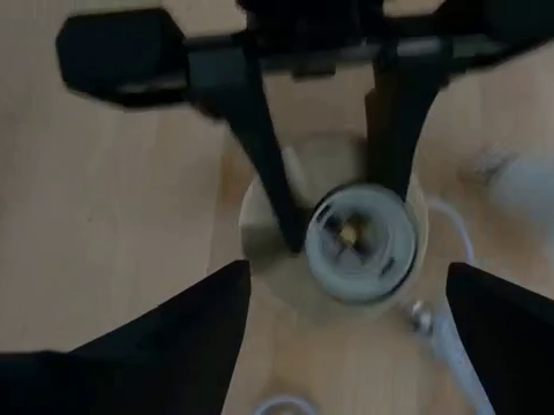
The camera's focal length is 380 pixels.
### camera distance: the spot at (423, 331) less than the spot at (162, 117)? (Y/N)
Y

### How far is the spot at (259, 106) from me, looking through this camera (cm)?
Approximately 14.2cm

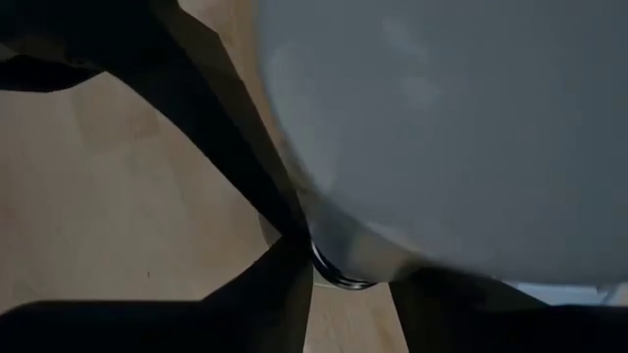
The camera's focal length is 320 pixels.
### camera distance: the spot at (134, 109) less than the spot at (174, 84)? (Y/N)
N

### How far is the spot at (33, 248) from me, looking through this camera (cm)?
Approximately 17.9cm

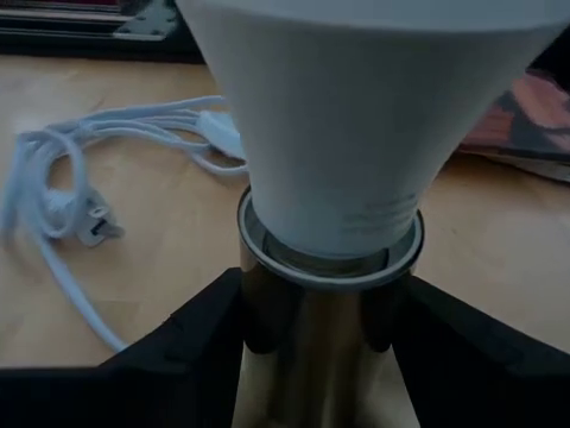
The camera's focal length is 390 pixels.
### camera distance: the spot at (211, 106) less than the spot at (316, 31)? (Y/N)
N

### How far is the spot at (169, 328) from me, looking through this camera (cm)?
Approximately 6.9cm

